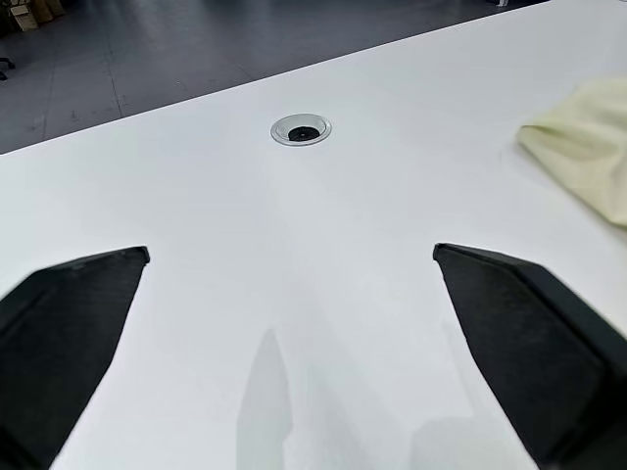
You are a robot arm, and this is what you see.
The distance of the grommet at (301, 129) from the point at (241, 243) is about 17.5 cm.
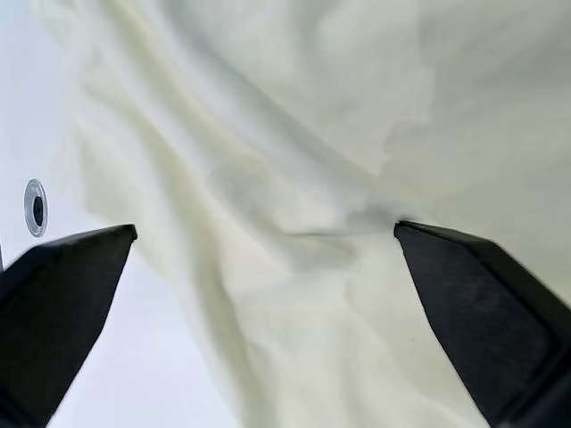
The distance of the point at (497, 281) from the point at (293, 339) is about 10.1 cm.
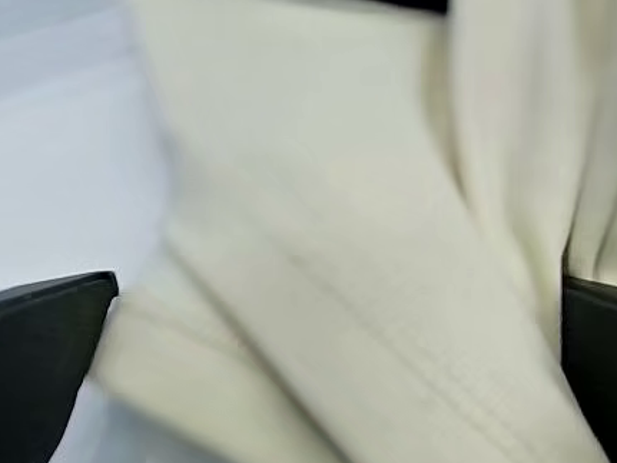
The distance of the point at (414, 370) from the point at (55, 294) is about 6.4 cm.
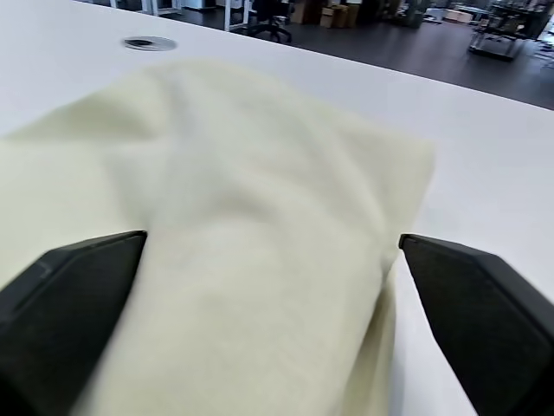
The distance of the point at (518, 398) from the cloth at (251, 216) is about 8.3 cm.
